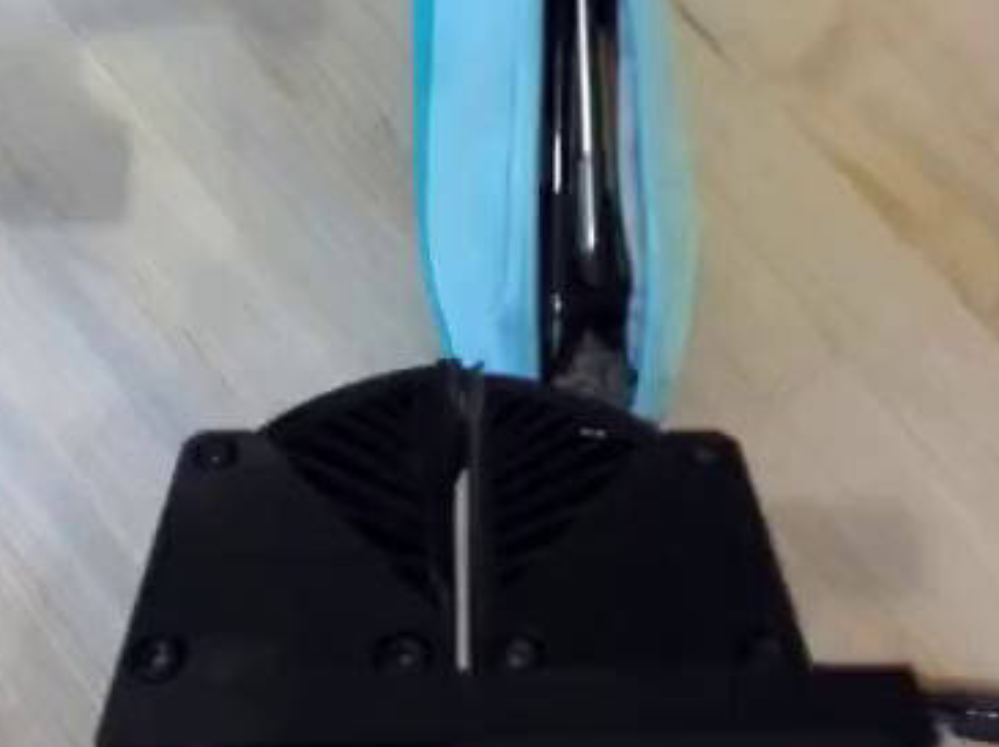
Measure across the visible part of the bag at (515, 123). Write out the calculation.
True size ≈ 8.9 cm
Opposite edges: (415, 130), (674, 113)
Apparent size = √((674 − 415)² + (130 − 113)²) = 260 px
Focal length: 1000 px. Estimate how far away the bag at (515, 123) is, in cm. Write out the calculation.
Distance from the camera = focal length × true size / apparent size = 1000 × 8.9 / 260 = 34.2 cm
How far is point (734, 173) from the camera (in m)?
0.365
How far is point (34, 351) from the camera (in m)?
0.360
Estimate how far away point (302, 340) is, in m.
0.358
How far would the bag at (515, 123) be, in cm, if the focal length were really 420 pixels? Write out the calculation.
Distance from the camera = focal length × true size / apparent size = 420 × 8.9 / 260 = 14.4 cm
